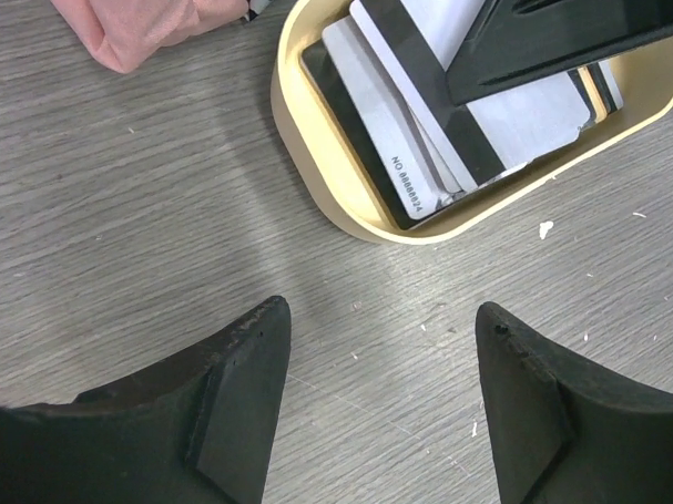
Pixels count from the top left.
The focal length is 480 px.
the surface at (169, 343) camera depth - 19cm.
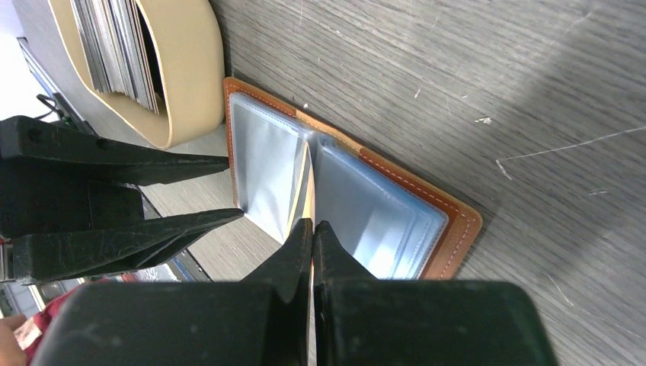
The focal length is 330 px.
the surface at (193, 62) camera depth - 18cm.
